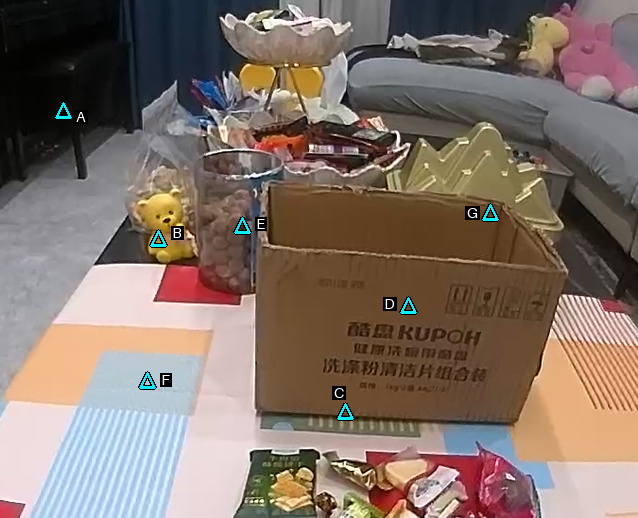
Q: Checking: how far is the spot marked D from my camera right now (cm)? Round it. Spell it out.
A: Forty-one centimetres.
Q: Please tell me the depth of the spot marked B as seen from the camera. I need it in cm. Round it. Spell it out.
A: Sixty-nine centimetres.
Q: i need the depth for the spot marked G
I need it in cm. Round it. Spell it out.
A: Fifty-three centimetres.
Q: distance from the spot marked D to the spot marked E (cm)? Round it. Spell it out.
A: Twenty-four centimetres.
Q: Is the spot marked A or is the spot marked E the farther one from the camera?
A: The spot marked A.
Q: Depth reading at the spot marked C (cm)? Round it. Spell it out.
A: Forty-six centimetres.
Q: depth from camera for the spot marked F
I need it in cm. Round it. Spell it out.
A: Forty-nine centimetres.
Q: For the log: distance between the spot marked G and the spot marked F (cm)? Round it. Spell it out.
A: Thirty-five centimetres.
